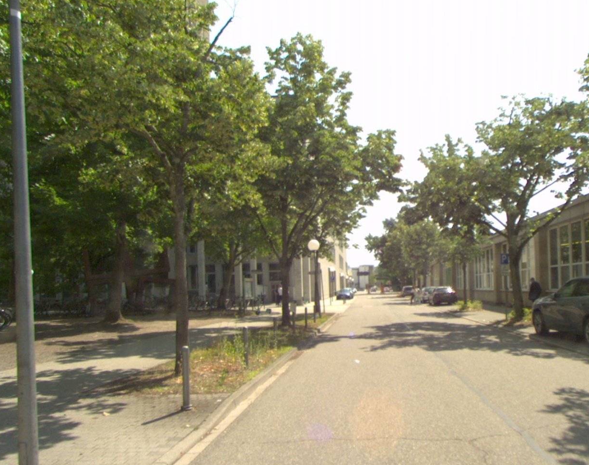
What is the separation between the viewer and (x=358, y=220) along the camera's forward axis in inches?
969

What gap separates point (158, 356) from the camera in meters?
11.0

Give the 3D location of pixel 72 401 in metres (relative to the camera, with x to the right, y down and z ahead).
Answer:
(-3.16, 2.50, 6.79)

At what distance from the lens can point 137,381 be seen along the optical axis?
26.3 feet

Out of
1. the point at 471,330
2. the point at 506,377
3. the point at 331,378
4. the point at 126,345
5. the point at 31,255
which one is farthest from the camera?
the point at 31,255

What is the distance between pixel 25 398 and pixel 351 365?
18.6 feet

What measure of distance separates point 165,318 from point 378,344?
1599 centimetres

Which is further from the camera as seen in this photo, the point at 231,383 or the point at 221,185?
the point at 221,185

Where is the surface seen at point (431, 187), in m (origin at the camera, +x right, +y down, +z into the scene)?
(5.46, -1.75, 16.70)

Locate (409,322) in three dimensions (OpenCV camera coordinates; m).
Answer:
(5.29, 4.03, 18.68)

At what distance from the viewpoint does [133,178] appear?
8.40 metres

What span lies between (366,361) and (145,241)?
51.3 feet

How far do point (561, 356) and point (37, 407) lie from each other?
389 inches

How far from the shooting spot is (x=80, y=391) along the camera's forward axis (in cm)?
741

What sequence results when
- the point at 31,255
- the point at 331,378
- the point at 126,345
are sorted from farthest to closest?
1. the point at 31,255
2. the point at 126,345
3. the point at 331,378

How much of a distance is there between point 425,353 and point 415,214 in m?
7.08

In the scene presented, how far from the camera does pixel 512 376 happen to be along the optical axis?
7039mm

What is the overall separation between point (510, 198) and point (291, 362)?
35.8 ft

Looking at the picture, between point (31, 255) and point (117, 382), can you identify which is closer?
point (117, 382)

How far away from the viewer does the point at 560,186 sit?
1263 cm

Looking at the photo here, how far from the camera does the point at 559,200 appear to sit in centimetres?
1309

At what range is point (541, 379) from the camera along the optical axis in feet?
21.8

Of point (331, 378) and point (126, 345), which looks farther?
point (126, 345)
